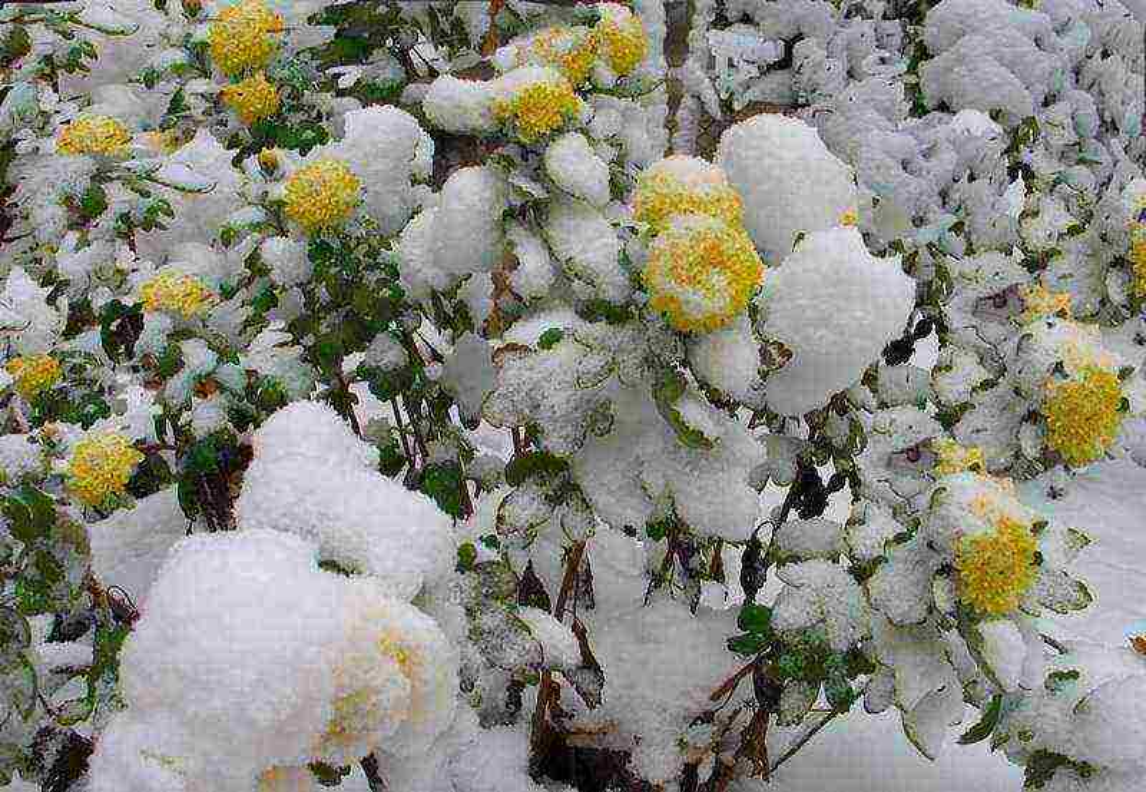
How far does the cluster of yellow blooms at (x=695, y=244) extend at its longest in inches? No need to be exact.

4 inches

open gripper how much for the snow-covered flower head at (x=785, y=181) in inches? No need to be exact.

3 inches

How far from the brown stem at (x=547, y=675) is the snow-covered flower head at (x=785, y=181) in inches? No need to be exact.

14 inches

